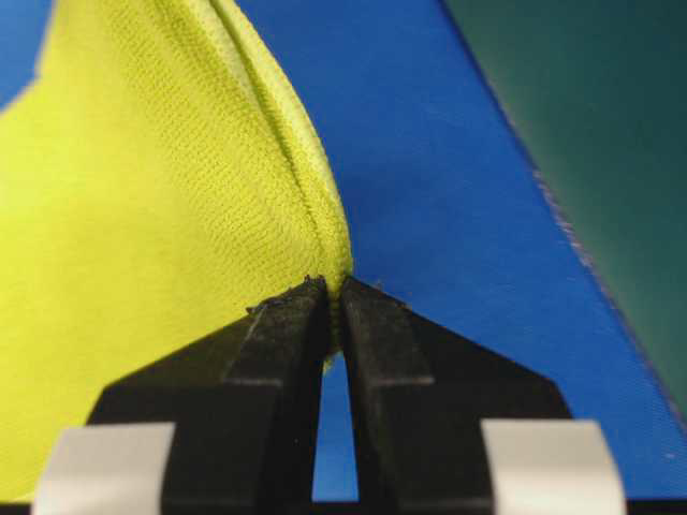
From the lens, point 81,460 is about seven centimetres away.
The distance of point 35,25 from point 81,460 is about twenty-nine centimetres.
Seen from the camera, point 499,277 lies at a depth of thirty centimetres.
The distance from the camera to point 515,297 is twenty-nine centimetres.
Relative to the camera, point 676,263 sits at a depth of thirty centimetres.
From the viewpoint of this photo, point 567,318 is twenty-nine centimetres away.
